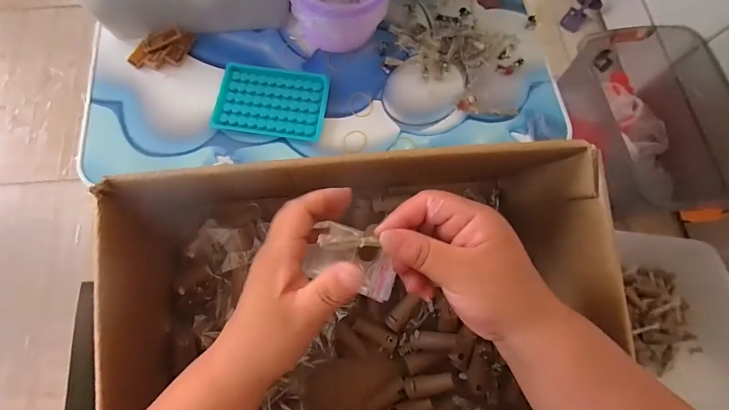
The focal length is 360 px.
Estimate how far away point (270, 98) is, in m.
0.440
